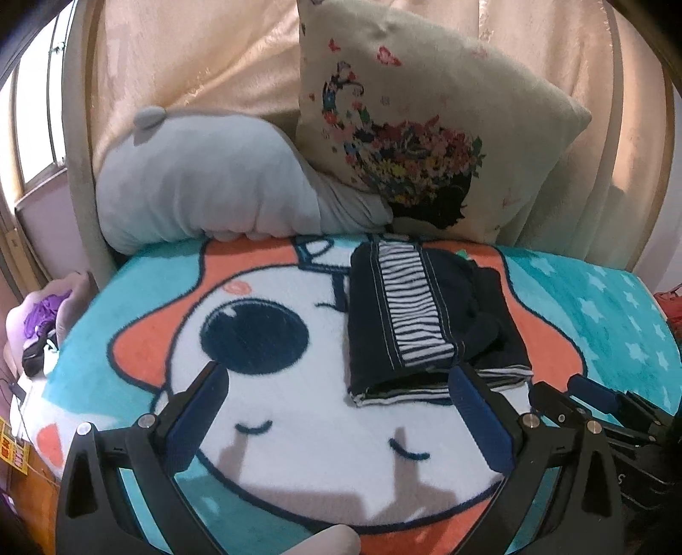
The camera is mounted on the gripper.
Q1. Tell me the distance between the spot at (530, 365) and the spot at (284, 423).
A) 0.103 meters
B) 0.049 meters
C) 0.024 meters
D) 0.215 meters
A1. D

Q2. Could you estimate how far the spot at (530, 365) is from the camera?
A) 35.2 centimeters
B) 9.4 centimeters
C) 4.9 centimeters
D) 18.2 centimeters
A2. D

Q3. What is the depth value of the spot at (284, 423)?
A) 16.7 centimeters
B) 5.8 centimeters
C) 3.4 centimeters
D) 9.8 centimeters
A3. A

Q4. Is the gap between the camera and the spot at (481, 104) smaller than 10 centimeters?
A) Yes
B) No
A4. B

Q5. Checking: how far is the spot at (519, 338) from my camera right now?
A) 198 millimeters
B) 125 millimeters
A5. A

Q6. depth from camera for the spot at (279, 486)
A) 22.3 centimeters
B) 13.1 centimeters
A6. B

